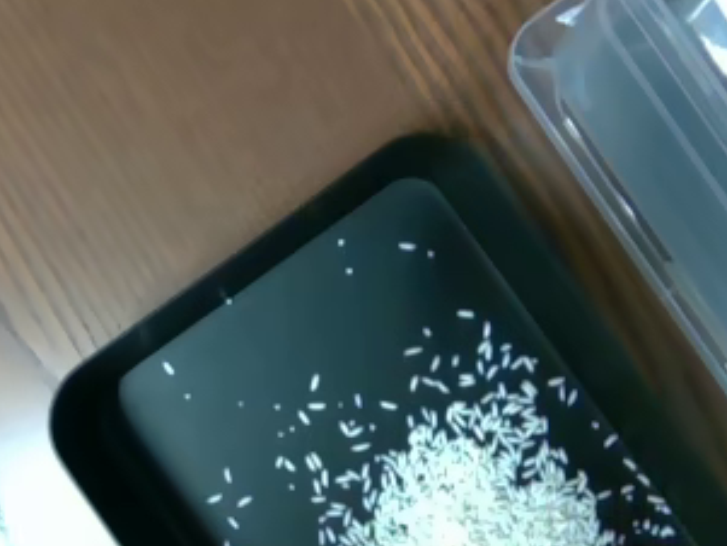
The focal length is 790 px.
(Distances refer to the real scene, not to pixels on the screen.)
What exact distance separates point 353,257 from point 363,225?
0.044ft

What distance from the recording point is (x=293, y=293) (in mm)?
321

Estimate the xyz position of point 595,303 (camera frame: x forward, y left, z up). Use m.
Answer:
(0.334, -0.091, -0.013)

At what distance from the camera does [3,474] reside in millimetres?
309

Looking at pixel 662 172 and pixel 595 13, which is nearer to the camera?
pixel 595 13

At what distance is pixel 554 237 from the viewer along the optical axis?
1.097ft

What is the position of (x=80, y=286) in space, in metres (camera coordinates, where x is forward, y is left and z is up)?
(0.316, 0.119, -0.005)

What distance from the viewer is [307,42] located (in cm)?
33.0

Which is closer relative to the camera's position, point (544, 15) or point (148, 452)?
point (148, 452)

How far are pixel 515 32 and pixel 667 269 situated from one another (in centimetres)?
11.4

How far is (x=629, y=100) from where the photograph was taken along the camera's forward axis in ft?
1.052

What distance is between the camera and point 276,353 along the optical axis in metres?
0.319

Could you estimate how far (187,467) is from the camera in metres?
0.314

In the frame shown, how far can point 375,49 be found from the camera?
0.333 m

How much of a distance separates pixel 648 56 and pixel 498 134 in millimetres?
67

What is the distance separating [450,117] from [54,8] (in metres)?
0.173

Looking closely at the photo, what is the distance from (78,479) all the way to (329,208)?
0.150 m

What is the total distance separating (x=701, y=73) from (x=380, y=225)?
0.123 m

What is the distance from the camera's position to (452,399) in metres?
0.325

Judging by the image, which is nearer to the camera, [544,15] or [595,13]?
[595,13]

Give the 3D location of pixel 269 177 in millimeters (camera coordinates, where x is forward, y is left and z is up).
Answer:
(326, 40, 40)
